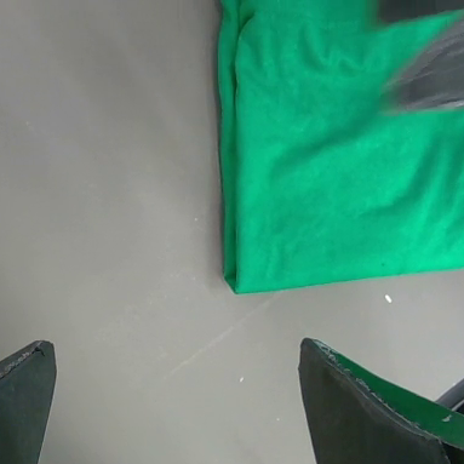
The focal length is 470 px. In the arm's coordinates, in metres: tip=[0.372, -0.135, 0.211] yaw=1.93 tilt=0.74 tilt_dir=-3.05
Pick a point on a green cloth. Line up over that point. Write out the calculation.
Green cloth: at (344, 188)
Spot straight below the gripper: (114, 275)
Gap right in the image ~ 0.165 m
Gap up in the image ~ 0.060 m
Image right, in the arm's axes = (cos(yaw), sin(yaw)) = (cos(1.93), sin(1.93)) = (-0.352, 0.936)
Image up, in the arm's axes = (-sin(yaw), cos(yaw)) = (-0.936, -0.352)
Move = gap right * image right + gap up * image up = 0.165 * (-0.352, 0.936) + 0.060 * (-0.936, -0.352) = (-0.114, 0.133) m
Target = tip + move = (0.372, -0.135) + (-0.114, 0.133) = (0.258, -0.002) m
Length of the move = sqrt((-0.114)**2 + 0.133**2) = 0.175 m
Already lined up (within 0.02 m)? 0.175 >= 0.02, so no
